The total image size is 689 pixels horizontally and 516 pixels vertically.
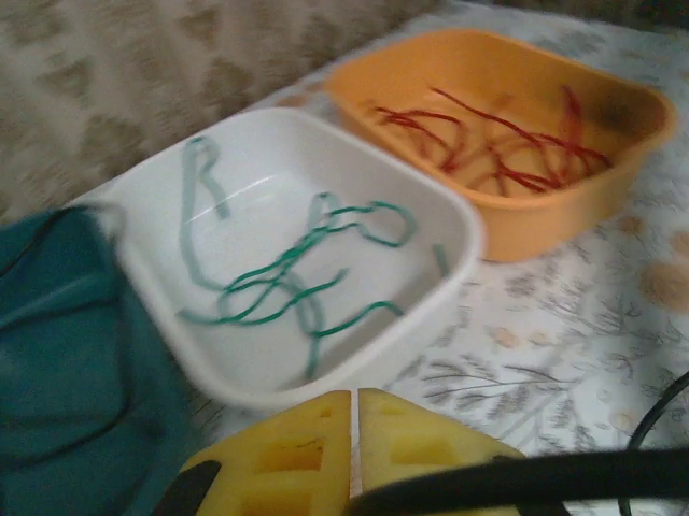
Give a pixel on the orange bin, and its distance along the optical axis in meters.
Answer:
(539, 232), 0.247 meters

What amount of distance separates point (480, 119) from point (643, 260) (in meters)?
0.194

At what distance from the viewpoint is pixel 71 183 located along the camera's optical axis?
1.394ft

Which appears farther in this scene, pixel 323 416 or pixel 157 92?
pixel 157 92

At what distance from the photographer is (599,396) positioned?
0.692 ft

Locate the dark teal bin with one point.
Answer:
(65, 364)

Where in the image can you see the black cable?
(539,476)

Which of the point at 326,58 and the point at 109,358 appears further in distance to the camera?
the point at 326,58

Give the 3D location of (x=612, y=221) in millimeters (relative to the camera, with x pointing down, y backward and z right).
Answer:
(-25, -287, 182)

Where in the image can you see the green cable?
(291,285)

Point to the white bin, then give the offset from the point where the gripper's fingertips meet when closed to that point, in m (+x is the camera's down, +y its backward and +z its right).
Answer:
[280,151], offset (-0.126, -0.263, -0.059)

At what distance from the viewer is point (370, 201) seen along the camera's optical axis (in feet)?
0.985

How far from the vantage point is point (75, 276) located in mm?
315

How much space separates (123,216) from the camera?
0.288 meters

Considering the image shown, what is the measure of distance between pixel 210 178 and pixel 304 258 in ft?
0.366

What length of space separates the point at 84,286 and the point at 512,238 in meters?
0.308

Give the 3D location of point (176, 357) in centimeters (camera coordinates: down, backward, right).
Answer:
(4.6, -19.5, -8.0)

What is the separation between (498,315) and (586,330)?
4.7 centimetres

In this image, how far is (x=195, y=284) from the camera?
30.4 cm

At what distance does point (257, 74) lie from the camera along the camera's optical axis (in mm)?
502

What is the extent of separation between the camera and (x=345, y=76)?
0.371m

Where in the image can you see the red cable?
(497,165)

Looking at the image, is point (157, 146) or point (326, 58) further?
point (326, 58)
